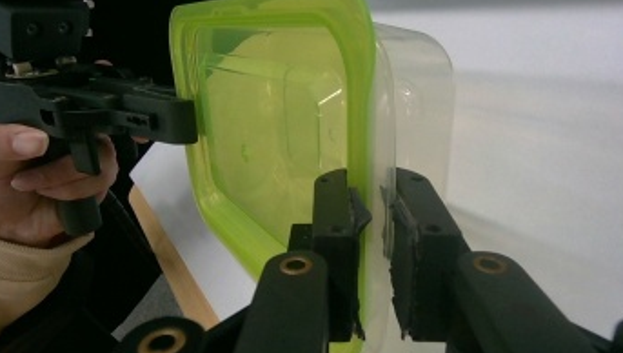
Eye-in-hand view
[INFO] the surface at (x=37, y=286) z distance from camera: 0.295m
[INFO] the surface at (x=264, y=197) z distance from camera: 0.191m
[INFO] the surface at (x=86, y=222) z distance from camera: 0.267m
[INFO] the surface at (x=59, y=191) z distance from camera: 0.241m
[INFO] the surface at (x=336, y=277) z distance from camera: 0.077m
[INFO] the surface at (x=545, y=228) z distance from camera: 0.156m
